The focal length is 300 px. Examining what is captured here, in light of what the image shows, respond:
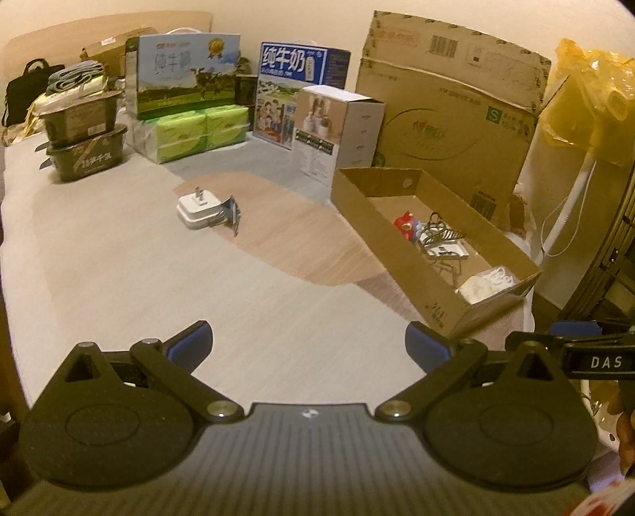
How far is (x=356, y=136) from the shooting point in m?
0.553

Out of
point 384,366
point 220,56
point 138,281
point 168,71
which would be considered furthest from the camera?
point 220,56

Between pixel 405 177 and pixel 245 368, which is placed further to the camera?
pixel 405 177

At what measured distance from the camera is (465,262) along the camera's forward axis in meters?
0.449

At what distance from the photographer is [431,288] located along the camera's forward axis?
0.328 m

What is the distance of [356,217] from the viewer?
18.27 inches

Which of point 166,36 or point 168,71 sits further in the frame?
point 168,71

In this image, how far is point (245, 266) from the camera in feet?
1.223

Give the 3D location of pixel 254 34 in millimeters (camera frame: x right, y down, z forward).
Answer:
(-323, -1263, 1368)

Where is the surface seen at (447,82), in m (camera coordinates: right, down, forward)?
(0.267, -0.327, 0.462)

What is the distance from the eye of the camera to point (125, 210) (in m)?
0.429

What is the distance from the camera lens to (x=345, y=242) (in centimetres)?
44.5

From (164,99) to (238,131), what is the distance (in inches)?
8.46

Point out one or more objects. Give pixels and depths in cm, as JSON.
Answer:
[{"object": "white box", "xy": [337, 123], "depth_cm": 51.5}, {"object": "blue clip", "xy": [232, 212], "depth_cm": 42.3}, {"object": "white charger plug", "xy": [198, 206], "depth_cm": 41.6}]

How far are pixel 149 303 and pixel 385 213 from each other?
417 mm

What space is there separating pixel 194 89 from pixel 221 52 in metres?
0.117

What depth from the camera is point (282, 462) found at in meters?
0.044

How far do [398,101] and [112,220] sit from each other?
590 millimetres
